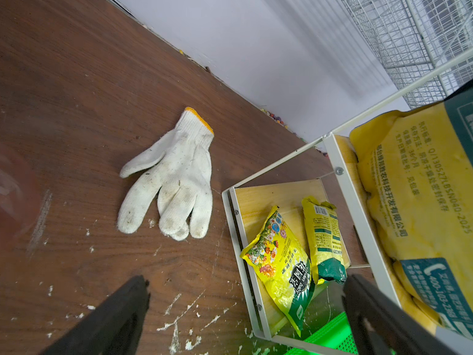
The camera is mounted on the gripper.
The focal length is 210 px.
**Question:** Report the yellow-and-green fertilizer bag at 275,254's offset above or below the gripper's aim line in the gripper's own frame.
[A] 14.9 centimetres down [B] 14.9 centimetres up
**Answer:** A

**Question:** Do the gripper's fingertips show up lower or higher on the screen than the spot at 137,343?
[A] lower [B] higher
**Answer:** B

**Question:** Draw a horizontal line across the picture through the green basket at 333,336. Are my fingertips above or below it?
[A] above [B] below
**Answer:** A

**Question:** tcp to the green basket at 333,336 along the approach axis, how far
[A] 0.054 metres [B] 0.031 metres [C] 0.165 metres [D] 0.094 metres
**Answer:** D

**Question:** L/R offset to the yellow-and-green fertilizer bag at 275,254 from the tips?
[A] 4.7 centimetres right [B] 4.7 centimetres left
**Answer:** A

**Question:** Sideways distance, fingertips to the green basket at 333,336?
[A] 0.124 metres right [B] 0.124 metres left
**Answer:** A

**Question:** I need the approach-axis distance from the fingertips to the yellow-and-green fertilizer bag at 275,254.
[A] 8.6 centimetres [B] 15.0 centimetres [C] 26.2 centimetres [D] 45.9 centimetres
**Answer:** B

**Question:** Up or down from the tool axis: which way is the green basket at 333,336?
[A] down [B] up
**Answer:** A

